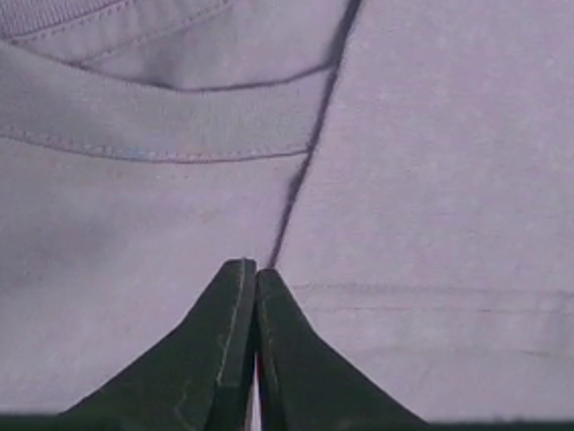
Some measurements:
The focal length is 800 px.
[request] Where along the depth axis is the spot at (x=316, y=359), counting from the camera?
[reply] 10 cm
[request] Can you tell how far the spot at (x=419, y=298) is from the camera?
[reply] 24 cm
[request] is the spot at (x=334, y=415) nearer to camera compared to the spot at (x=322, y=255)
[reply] yes
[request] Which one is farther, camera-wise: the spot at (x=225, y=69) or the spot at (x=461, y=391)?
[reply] the spot at (x=461, y=391)
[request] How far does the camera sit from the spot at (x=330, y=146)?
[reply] 20 cm
